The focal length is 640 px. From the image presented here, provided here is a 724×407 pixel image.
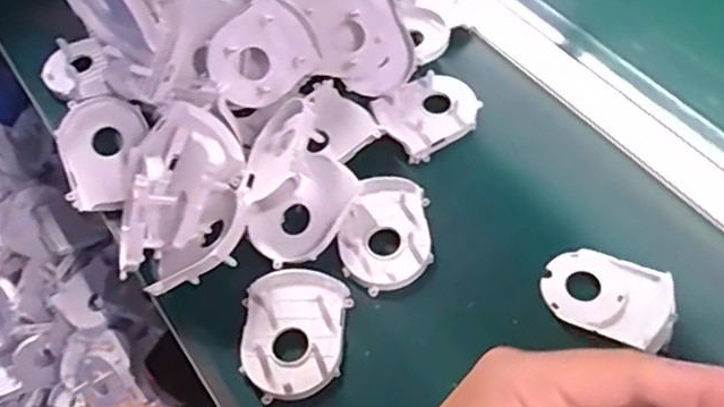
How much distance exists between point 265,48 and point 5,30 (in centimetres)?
39.8

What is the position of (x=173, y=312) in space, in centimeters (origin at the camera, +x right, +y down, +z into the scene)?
(-13.1, 7.6, 44.7)

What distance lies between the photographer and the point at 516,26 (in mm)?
588

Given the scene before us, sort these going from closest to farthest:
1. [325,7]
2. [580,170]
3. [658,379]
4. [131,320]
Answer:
[658,379] → [325,7] → [580,170] → [131,320]

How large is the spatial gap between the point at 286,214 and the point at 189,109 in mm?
102

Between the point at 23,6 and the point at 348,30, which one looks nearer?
the point at 348,30

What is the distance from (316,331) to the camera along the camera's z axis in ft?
1.365

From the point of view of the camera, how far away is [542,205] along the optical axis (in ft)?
1.630

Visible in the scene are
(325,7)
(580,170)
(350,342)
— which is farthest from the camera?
(580,170)

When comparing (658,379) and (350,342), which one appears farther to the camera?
(350,342)

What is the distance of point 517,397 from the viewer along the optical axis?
194mm

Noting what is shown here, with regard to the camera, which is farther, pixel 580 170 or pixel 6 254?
pixel 6 254

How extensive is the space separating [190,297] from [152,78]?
15.9 centimetres

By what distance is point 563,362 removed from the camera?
192 mm

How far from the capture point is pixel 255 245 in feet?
1.473

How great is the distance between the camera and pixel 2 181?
2.650 ft

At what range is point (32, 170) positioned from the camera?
2.609 feet

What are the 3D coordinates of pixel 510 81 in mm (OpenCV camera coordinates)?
(136, -112, 582)

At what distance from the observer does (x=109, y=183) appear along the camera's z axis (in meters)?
0.487

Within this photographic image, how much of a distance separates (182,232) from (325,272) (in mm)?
98

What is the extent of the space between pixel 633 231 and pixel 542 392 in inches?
14.23

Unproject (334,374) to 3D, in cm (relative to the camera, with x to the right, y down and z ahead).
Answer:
(-1.7, 11.0, 40.7)

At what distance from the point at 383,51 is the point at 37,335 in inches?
19.45
